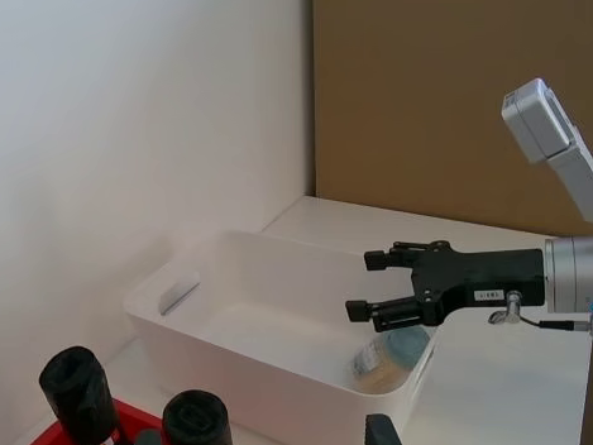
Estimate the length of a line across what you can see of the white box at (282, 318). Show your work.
Real size ≈ 21.6 cm
Opposite edges: (241, 424), (312, 246)
Apparent size = √((312 − 241)² + (424 − 246)²) = 192 px
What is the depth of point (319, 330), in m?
0.616
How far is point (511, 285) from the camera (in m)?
0.381
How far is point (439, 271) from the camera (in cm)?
41.4
